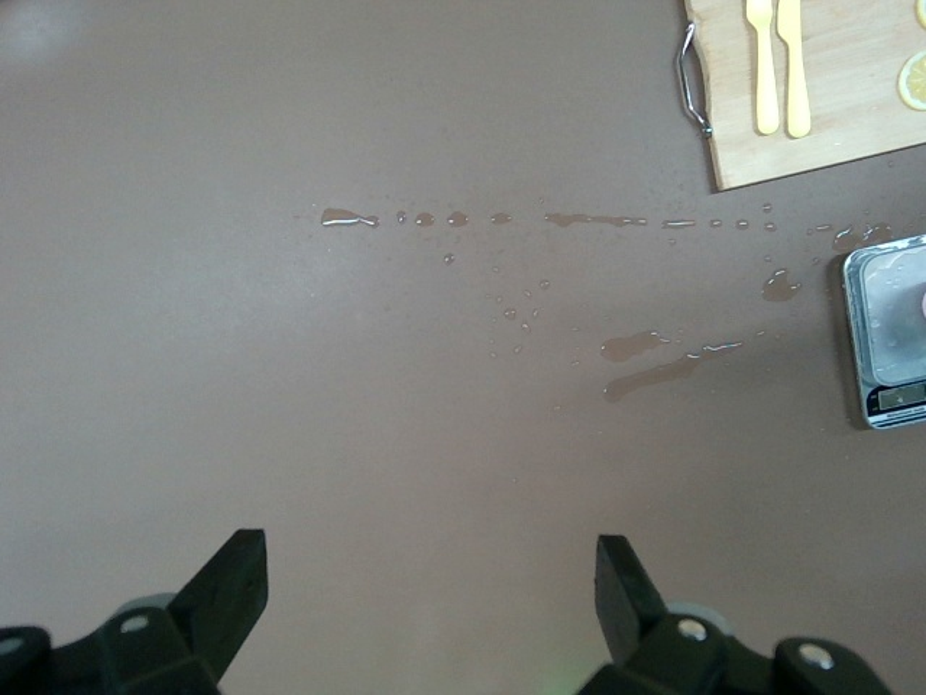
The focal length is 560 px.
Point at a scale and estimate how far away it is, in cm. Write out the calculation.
Position in the image: (886, 274)
Opposite edges: (884, 243), (884, 427)
Apparent size = 427 - 243 = 184 px
Physical size ~ 20.4 cm
Distance = focal length * physical size / apparent size = 560 * 20.4 / 184 = 62.1 cm
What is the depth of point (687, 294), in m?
0.626
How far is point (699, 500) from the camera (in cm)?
65.8
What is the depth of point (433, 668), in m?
0.691
